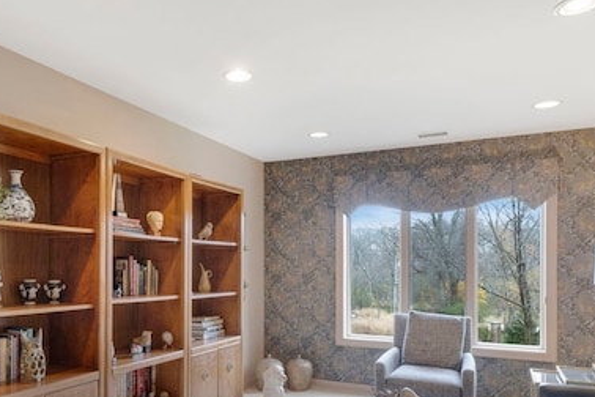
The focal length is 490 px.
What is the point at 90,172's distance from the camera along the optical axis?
2.66 meters

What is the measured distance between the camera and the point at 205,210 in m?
4.30

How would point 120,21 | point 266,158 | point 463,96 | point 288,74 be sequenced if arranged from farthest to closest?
point 266,158 > point 463,96 > point 288,74 > point 120,21

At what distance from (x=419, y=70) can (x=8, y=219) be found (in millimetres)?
2421

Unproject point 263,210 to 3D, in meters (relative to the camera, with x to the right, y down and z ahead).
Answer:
(-0.40, 0.14, 5.51)

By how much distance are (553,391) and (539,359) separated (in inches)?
57.5

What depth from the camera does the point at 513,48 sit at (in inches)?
112

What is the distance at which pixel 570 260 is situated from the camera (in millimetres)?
4478

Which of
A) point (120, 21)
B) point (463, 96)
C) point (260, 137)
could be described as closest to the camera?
point (120, 21)

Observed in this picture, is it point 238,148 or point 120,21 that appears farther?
point 238,148

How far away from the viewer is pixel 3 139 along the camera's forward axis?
2.36 meters

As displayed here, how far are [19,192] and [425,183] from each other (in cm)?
368

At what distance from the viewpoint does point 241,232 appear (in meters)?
4.11

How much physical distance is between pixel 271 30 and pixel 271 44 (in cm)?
16

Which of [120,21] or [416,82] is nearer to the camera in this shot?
[120,21]

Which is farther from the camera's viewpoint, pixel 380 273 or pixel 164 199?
pixel 380 273

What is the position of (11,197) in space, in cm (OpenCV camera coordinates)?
(-139, -1, 221)

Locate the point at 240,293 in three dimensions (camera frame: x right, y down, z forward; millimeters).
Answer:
(-494, 809, 4042)

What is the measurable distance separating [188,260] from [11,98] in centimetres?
151

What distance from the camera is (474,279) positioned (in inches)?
187

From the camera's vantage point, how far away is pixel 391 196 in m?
5.01

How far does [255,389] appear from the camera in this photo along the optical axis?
491 centimetres

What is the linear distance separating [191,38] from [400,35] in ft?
3.43
